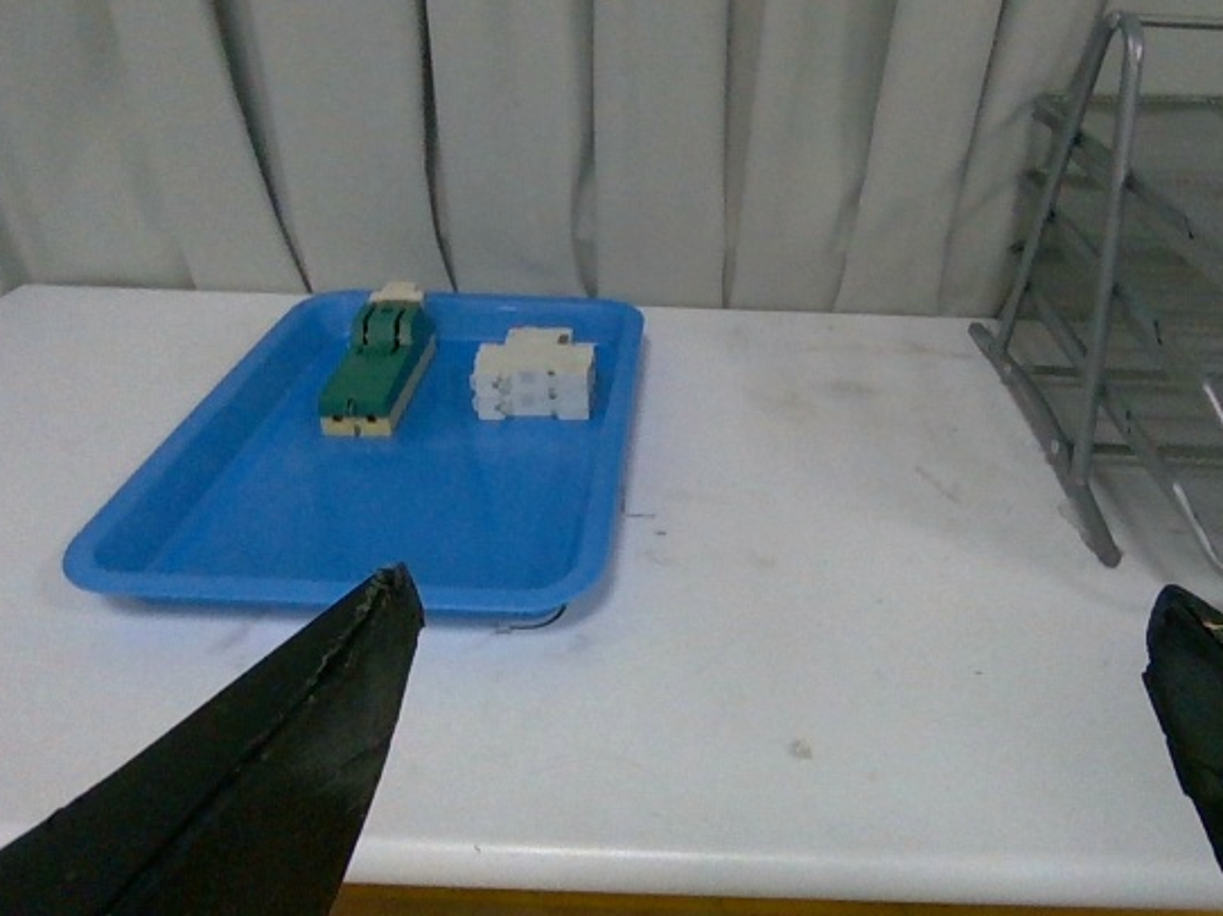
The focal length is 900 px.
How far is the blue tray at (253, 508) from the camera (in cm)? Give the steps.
Real span: about 25.7 cm
Opposite edges: (167, 439), (624, 462)
Apparent span = sqrt((624 - 167)^2 + (462 - 439)^2) = 458 px
Depth = focal length * real span / apparent span = 900 * 25.7 / 458 = 50.5 cm
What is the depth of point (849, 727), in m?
0.396
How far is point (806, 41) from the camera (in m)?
0.605
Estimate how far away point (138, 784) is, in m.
0.067
